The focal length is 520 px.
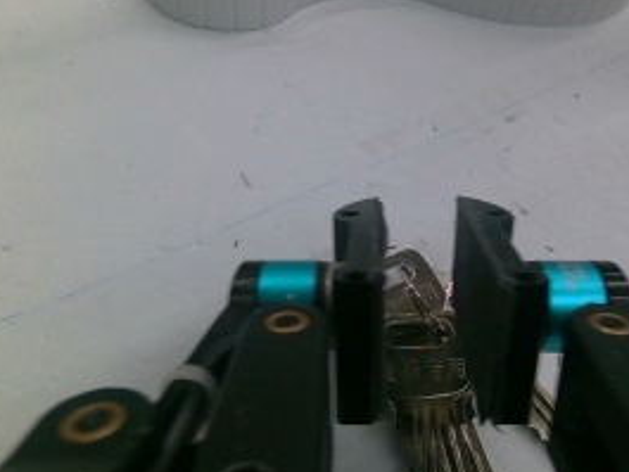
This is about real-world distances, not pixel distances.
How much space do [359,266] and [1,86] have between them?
0.14 m

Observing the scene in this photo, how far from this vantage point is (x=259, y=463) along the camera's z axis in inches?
1.95

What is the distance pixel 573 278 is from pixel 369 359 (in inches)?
1.38

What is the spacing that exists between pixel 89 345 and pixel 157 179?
0.162 feet

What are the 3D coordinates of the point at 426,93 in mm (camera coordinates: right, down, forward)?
(40, -51, 180)

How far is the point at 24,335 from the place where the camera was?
0.12m

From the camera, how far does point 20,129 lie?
0.15 metres

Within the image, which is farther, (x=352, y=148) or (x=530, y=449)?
(x=352, y=148)

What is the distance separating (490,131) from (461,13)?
71 mm

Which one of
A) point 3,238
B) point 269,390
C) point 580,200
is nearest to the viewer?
point 269,390

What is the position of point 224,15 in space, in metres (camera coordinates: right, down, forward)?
(-0.031, -0.078, 0.186)

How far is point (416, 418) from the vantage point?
0.362ft

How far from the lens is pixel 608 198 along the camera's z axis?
159 millimetres

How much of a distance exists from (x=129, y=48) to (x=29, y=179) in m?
0.06

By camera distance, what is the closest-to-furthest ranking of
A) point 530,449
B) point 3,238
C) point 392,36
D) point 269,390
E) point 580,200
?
point 269,390 → point 530,449 → point 3,238 → point 580,200 → point 392,36

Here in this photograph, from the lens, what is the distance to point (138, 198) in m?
0.14

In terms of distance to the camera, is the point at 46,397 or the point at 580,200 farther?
the point at 580,200

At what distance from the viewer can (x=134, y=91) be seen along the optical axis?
0.17m

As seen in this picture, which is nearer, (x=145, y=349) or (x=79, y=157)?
(x=145, y=349)

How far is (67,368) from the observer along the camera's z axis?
4.59 inches

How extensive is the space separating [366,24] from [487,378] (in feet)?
0.52

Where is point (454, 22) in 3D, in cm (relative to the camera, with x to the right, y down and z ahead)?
(5.8, -8.8, 20.8)

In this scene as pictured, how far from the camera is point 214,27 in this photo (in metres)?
0.19
